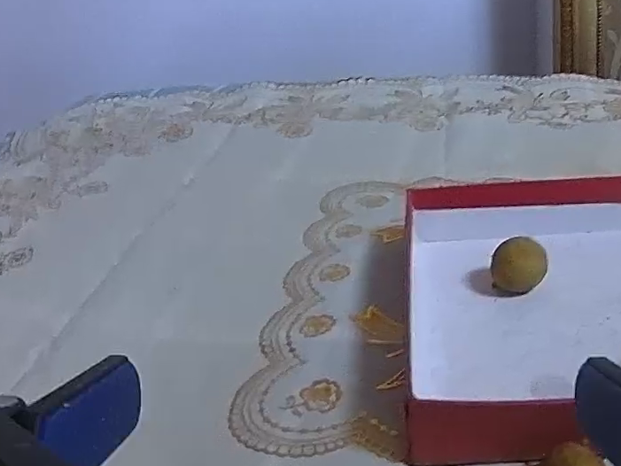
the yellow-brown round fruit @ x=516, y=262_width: 3.0 cm
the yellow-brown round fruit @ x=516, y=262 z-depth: 33.1 cm
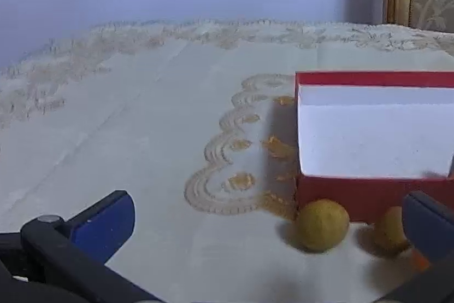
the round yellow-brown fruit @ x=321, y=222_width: 3.0 cm
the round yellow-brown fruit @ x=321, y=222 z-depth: 21.3 cm
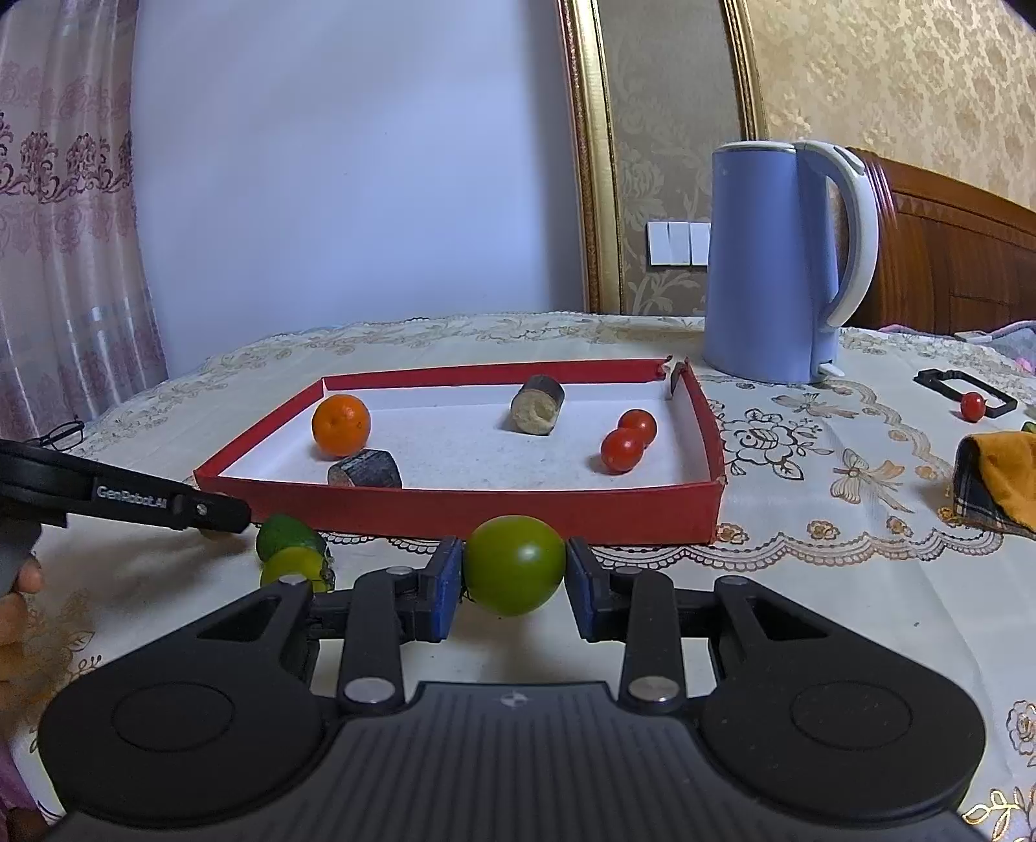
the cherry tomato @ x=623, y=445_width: 2.6 cm
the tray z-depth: 31.9 cm
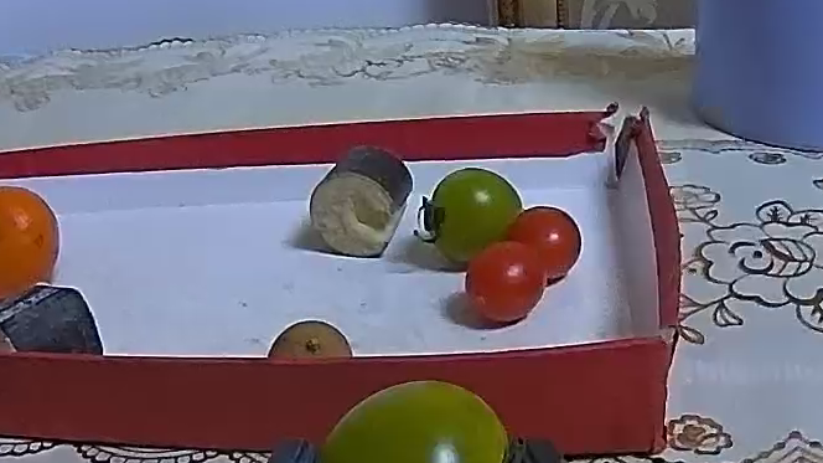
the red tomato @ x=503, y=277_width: 2.6 cm
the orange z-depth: 34.0 cm
